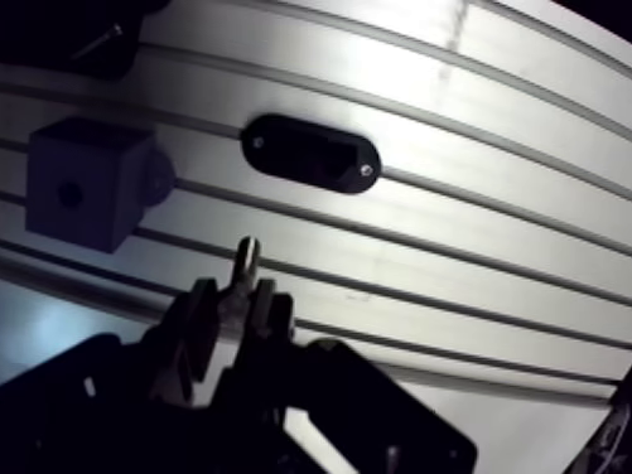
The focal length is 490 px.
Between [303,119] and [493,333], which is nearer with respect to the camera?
[303,119]

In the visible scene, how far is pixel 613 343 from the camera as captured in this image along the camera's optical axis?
0.440 m

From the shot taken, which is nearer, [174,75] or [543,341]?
[174,75]

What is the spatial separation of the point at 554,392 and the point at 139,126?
1.582 ft

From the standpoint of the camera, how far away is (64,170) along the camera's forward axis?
11.53 inches

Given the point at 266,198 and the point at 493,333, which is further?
the point at 493,333

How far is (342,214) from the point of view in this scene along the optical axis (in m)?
0.380

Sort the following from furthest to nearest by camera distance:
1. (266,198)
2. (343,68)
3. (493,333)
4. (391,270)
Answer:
(493,333) → (391,270) → (266,198) → (343,68)

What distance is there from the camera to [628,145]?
0.350 meters

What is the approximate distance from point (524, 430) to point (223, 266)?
364 mm

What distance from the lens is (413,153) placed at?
14.16 inches

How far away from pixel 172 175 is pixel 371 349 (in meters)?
0.233

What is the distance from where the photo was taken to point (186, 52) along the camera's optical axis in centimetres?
33.6

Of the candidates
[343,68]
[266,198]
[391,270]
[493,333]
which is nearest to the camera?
[343,68]

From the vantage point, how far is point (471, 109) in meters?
0.344

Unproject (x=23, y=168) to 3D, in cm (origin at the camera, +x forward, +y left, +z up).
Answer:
(36.4, 25.6, 6.2)

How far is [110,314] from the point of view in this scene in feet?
1.323

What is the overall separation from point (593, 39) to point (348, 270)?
282 millimetres

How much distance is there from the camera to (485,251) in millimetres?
392

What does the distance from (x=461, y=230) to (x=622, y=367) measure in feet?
0.912

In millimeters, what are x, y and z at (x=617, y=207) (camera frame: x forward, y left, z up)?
(373, -271, 28)

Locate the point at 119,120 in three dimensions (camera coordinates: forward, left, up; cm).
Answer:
(35.0, 15.4, 9.2)

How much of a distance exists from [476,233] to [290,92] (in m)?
0.187
